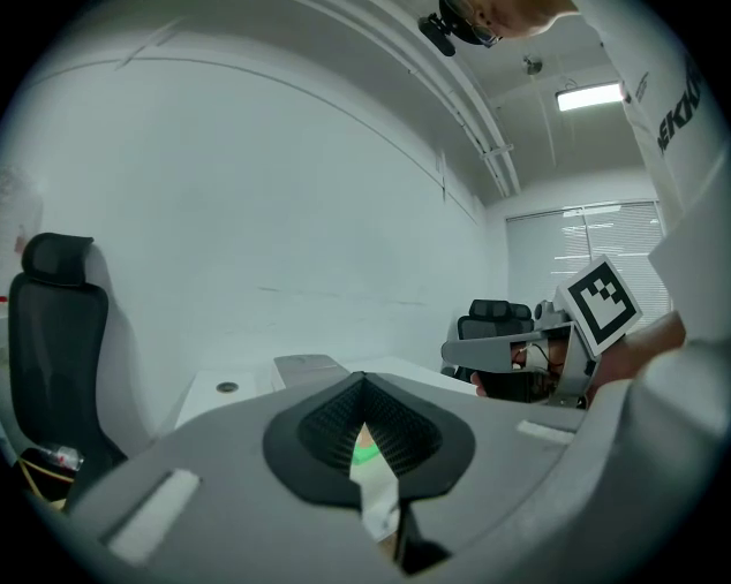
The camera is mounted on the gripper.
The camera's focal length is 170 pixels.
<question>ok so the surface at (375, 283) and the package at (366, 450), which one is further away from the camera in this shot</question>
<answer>The surface at (375, 283), I'd say.</answer>
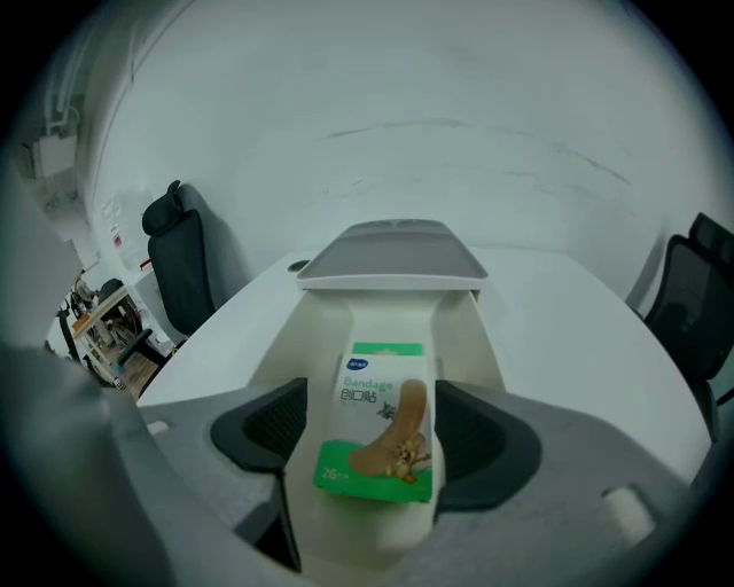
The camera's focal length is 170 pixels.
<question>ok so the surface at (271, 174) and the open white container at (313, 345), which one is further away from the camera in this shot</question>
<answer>The surface at (271, 174), I'd say.</answer>
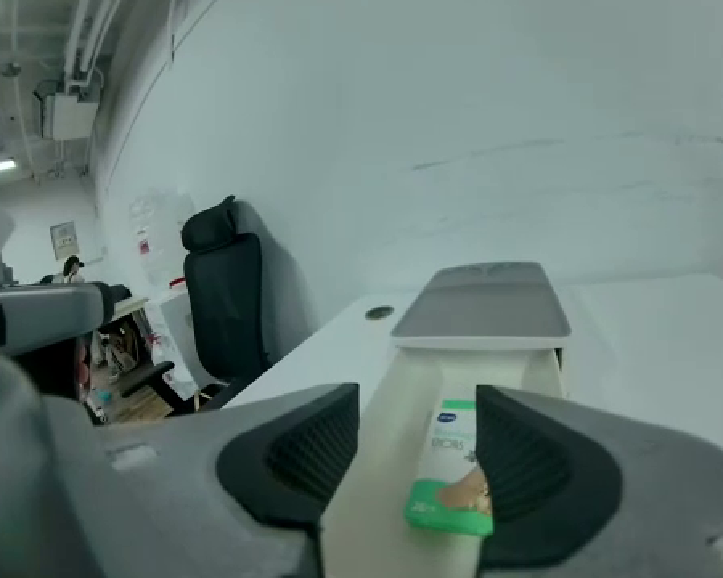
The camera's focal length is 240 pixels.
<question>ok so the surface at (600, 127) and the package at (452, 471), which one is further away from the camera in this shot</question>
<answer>The surface at (600, 127), I'd say.</answer>
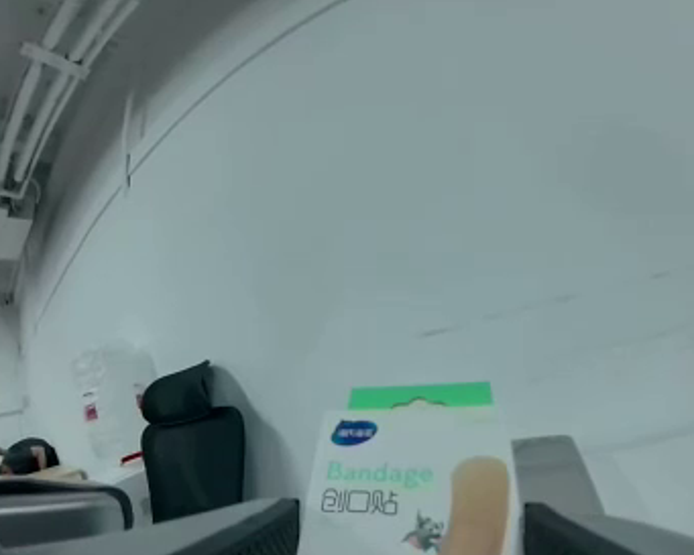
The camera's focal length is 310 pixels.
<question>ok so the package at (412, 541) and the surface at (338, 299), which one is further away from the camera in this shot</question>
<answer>The surface at (338, 299), I'd say.</answer>
